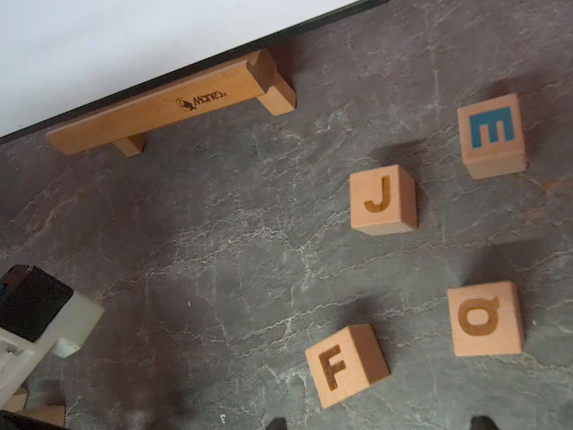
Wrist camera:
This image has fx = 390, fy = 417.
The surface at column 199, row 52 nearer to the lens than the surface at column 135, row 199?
yes
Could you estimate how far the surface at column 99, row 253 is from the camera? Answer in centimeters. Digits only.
38.1
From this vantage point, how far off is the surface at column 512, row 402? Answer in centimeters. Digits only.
16.9
